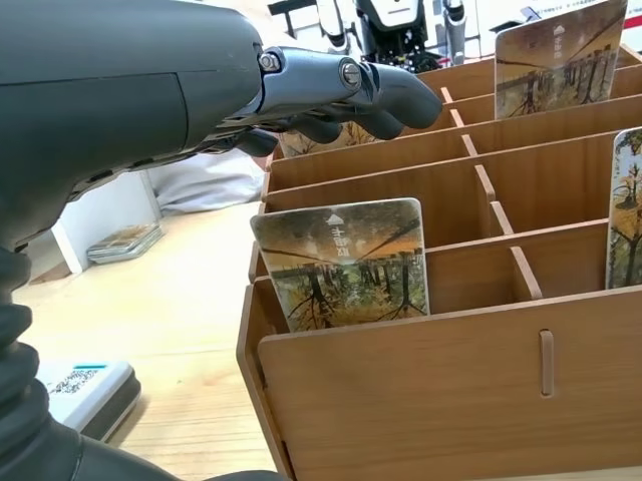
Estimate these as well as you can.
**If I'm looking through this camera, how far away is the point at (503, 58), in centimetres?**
Around 18.9 cm.

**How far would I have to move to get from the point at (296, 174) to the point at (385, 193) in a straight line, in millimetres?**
Approximately 49 mm.

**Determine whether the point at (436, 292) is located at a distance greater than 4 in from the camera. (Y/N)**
Y.

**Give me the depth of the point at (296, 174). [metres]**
I'd say 0.222 m.

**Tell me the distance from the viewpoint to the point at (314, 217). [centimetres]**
I'd say 13.4 cm.

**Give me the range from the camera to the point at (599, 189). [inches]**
Close to 7.5 in.

